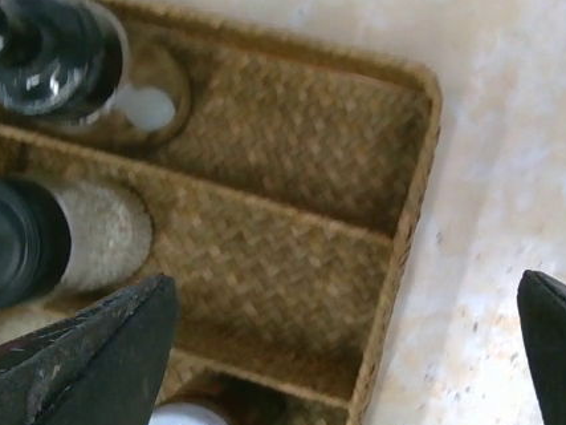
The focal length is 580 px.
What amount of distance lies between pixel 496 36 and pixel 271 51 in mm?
133

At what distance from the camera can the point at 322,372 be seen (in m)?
0.321

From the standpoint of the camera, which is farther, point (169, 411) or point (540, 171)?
point (540, 171)

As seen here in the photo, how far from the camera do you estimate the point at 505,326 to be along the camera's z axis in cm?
32.4

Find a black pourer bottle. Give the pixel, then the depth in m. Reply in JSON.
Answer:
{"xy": [45, 49], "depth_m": 0.251}

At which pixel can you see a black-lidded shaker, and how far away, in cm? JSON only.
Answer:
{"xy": [19, 239], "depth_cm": 26.7}

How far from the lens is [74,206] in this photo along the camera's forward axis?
0.292 meters

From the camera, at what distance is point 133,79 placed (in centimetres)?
31.9

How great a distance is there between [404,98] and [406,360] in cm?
15.6

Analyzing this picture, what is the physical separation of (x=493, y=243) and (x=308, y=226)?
11.1cm

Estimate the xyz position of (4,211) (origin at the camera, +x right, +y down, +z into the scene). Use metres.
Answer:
(-0.119, 0.000, 0.266)

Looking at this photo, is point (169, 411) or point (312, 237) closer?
point (169, 411)

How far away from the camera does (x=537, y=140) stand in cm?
31.8

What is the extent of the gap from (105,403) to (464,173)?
0.265 meters

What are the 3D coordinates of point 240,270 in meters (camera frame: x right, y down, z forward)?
(-0.024, 0.035, 0.358)

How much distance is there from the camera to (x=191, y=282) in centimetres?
36.6

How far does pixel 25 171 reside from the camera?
38.8cm

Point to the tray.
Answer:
(385, 213)

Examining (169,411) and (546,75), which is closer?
(169,411)

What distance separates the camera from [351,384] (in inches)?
12.34
